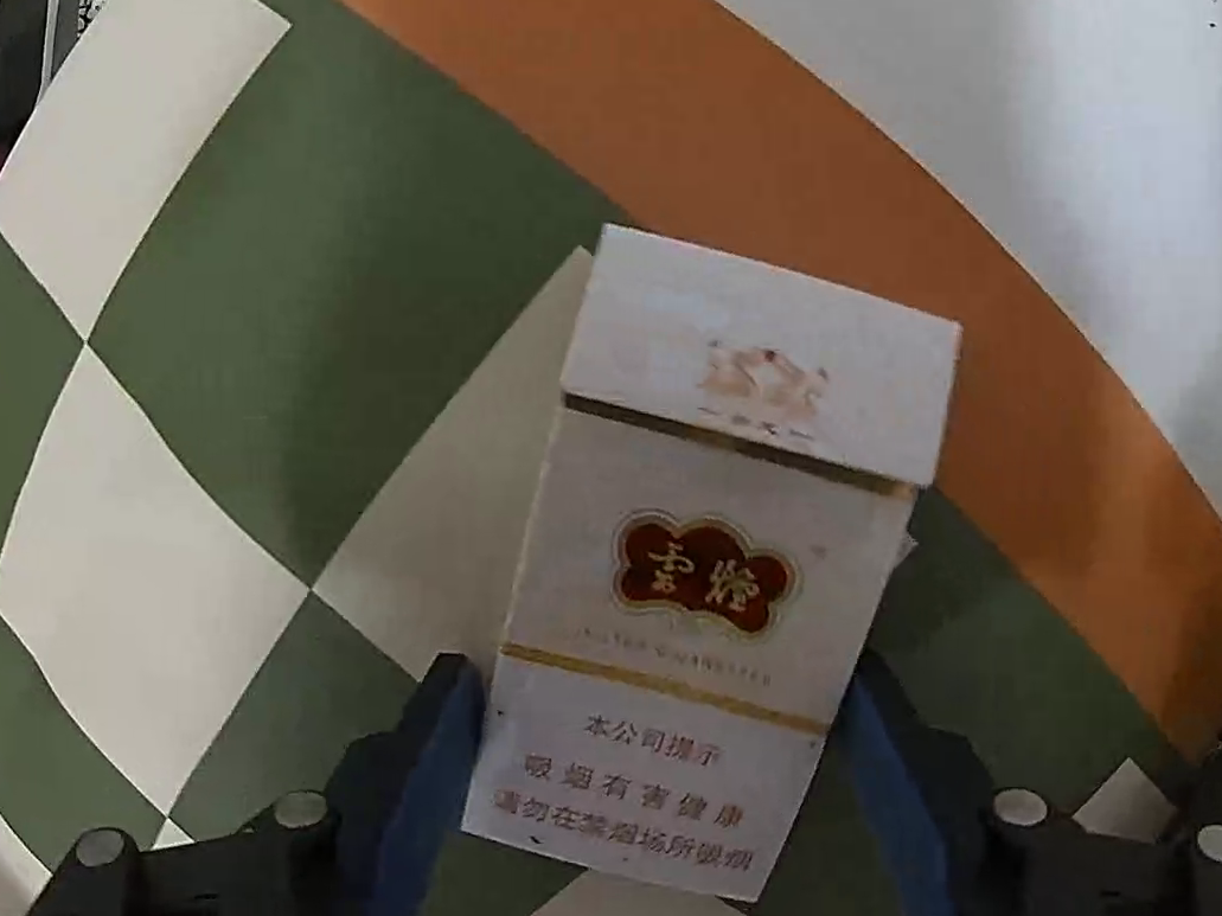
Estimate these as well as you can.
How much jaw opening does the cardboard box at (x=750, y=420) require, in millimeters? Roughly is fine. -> 52 mm
